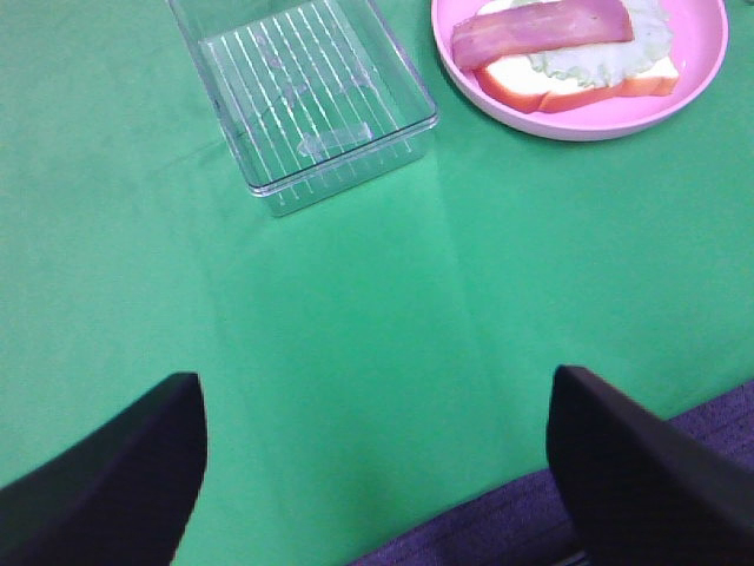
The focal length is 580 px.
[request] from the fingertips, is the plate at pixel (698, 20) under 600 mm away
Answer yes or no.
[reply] yes
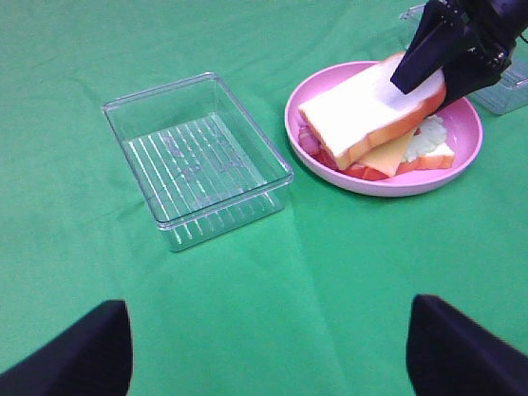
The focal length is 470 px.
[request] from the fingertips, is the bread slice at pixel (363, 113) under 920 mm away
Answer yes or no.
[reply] yes
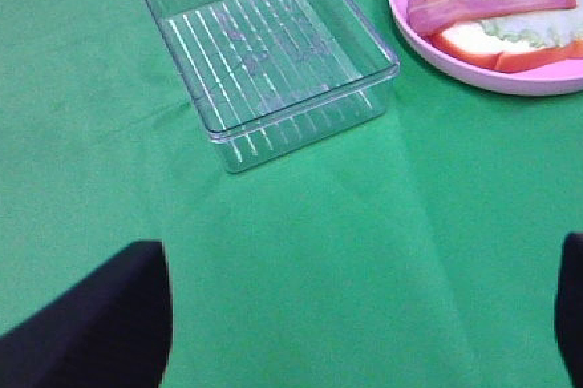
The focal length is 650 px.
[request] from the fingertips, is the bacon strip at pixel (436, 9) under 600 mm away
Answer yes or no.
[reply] yes
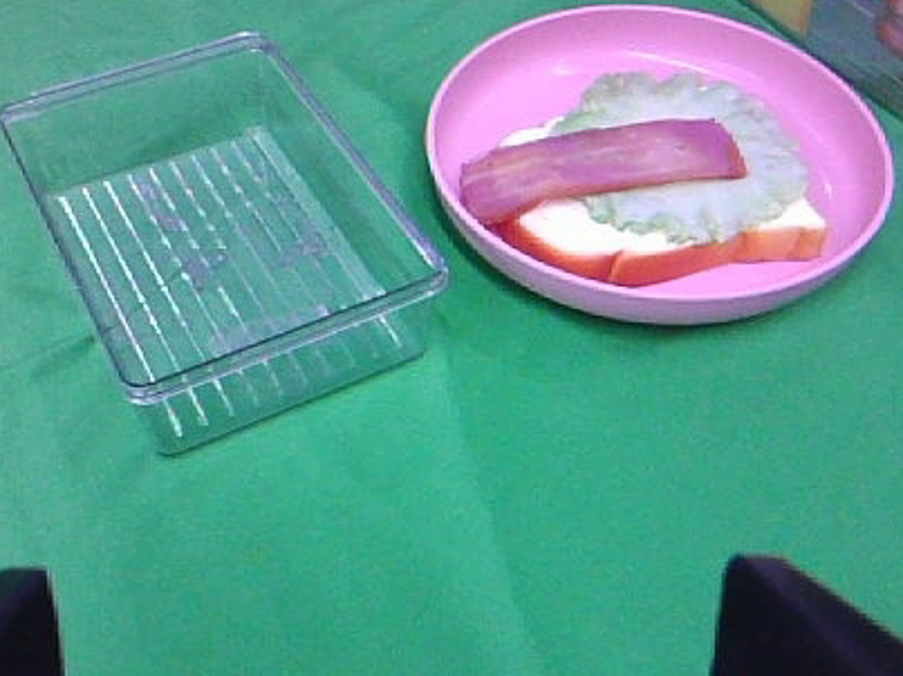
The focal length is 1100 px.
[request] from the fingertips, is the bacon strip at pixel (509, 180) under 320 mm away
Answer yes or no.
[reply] no
